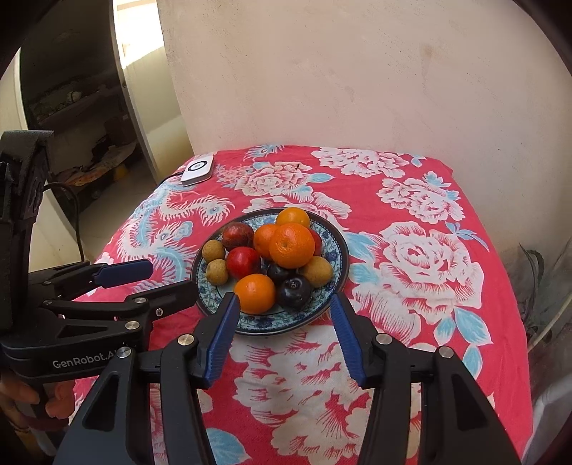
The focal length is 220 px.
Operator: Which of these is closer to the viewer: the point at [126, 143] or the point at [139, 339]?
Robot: point at [139, 339]
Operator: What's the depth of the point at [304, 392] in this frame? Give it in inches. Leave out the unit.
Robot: 4.9
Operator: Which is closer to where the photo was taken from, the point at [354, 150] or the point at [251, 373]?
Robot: point at [251, 373]
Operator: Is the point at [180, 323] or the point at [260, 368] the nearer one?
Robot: point at [260, 368]
